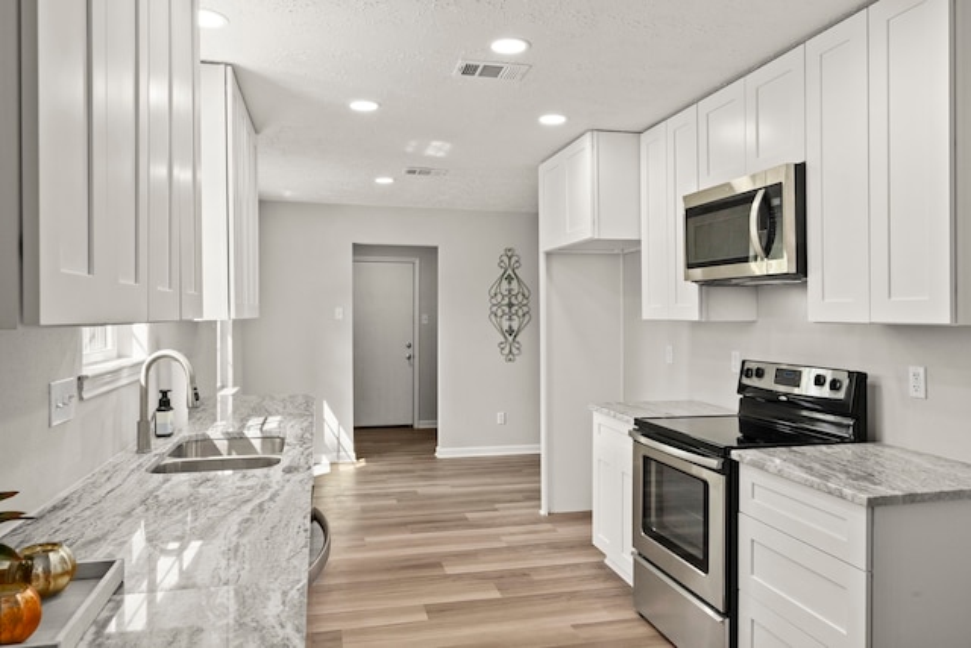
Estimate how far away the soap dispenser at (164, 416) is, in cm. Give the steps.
Edges: (162, 389), (164, 437)
Physical size: about 18.9 cm
Size in the image = sqrt((164 - 162)^2 + (437 - 389)^2) = 48 px
Focal length: about 690 px
Depth = focal length * physical size / size in the image = 690 * 18.9 / 48 = 271.7 cm
